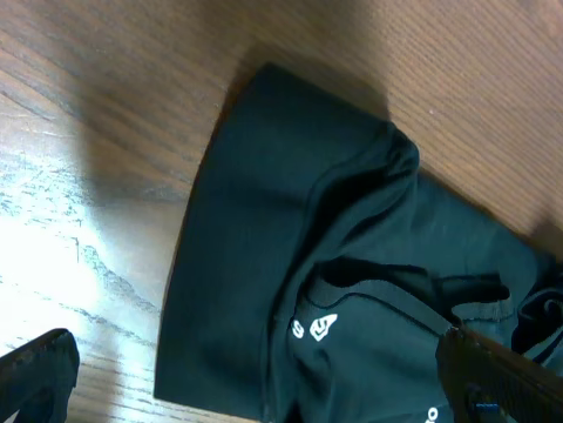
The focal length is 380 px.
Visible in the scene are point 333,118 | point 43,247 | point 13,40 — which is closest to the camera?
point 13,40

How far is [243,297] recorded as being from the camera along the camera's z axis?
0.208 meters

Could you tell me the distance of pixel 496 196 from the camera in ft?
0.861

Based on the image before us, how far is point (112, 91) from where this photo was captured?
0.164 m

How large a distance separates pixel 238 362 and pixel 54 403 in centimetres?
14.3

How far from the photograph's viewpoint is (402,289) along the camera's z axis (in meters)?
0.247

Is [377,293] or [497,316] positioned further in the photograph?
[497,316]

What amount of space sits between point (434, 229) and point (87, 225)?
199 millimetres

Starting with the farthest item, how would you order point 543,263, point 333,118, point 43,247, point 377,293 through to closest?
point 543,263
point 377,293
point 333,118
point 43,247

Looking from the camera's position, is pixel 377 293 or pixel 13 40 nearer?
pixel 13 40

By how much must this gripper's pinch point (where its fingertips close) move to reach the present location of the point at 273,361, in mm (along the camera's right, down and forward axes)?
(2, 53, 127)

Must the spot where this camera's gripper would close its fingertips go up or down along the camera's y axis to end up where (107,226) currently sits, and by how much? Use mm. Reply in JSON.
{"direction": "up", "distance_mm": 27}

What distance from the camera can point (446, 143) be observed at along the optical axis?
0.237 meters

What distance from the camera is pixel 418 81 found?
220 mm

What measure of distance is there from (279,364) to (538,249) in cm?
21.2

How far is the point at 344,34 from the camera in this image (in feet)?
0.647

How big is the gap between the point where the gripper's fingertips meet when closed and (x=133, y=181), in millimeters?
113

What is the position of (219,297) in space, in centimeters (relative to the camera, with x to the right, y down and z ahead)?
(-3.3, 4.6, 20.3)

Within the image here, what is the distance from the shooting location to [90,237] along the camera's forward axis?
0.174m

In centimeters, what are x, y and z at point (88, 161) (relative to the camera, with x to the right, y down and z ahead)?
(-8.7, -2.3, 16.7)

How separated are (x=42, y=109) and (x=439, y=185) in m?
0.218

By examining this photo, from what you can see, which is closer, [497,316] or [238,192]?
[238,192]

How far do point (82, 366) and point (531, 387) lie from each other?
0.193 m

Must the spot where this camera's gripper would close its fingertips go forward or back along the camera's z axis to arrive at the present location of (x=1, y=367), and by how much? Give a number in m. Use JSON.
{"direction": "back", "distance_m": 0.028}

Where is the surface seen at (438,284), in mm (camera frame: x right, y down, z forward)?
(104, 49, 260)

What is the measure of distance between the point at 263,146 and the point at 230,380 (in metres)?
0.133

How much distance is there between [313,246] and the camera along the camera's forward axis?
21.4 cm
